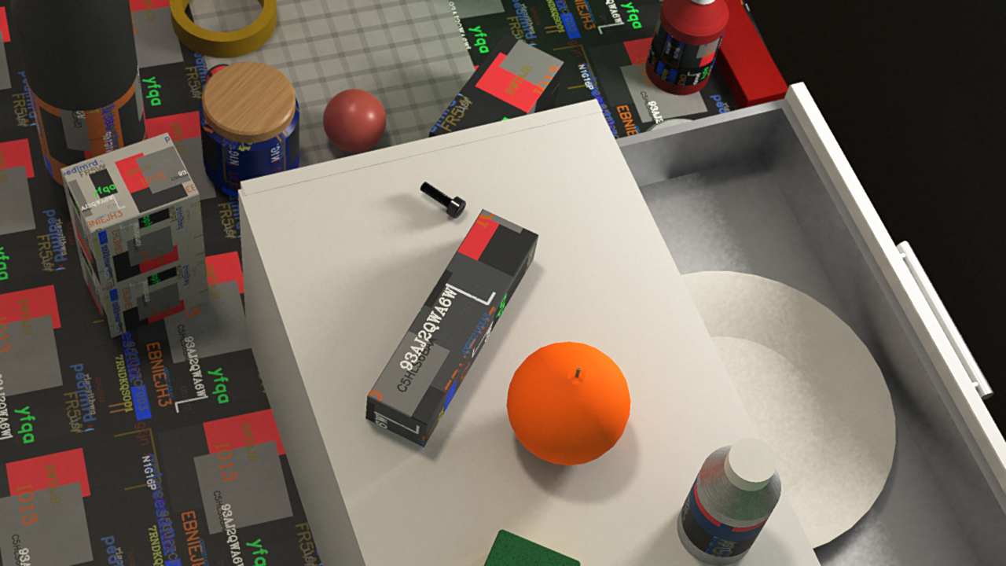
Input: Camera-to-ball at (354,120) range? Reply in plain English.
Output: Its depth is about 4.7 feet.
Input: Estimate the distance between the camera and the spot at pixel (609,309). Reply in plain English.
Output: Somewhere near 3.9 feet.
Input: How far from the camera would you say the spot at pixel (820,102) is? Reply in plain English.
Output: Maybe 6.0 feet.
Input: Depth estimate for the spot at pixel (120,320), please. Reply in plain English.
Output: Maybe 4.4 feet.
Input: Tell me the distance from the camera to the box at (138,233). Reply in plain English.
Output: Roughly 4.1 feet from the viewpoint.
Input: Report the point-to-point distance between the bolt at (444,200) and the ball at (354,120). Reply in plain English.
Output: It comes to 0.9 feet.
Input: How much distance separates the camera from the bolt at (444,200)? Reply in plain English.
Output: Maybe 3.9 feet.
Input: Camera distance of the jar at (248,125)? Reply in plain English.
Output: About 4.5 feet.
